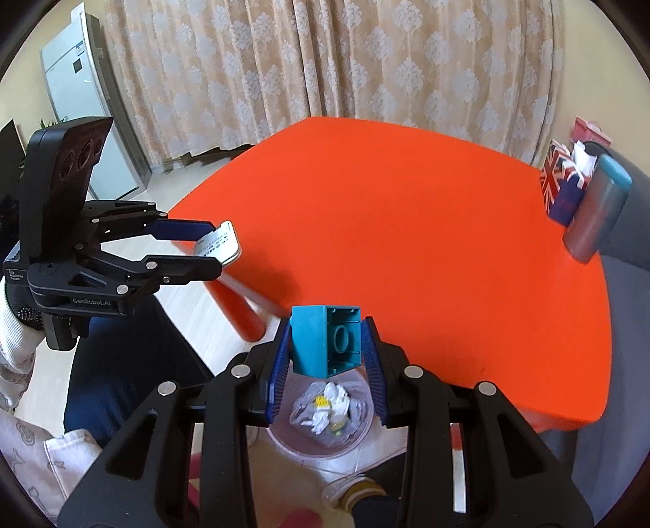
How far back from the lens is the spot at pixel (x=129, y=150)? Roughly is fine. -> 139 cm
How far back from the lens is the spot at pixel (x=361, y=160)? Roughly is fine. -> 42 cm
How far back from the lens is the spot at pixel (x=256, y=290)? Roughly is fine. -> 26 cm
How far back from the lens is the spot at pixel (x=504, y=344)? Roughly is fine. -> 19 cm
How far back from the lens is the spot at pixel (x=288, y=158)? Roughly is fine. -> 46 cm
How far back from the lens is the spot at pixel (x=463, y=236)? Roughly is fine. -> 28 cm
